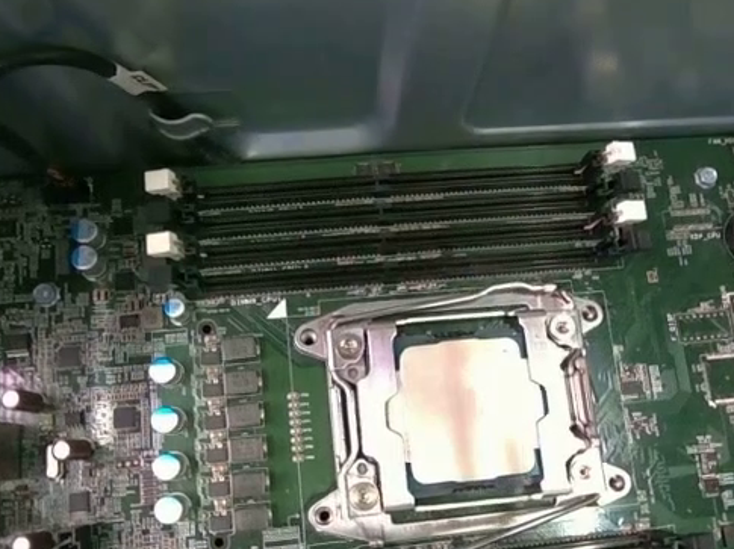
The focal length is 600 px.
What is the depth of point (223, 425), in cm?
18.5
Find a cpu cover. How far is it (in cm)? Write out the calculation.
Pixel: (559, 375)
Opposite edges: (331, 431), (593, 397)
Apparent span = √((593 - 331)² + (431 - 397)²) = 264 px
Real span ≈ 8.4 cm
Depth = focal length · real span / apparent span = 600 · 8.4 / 264 = 19.1 cm
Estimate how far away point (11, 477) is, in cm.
17.8
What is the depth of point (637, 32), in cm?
16.0
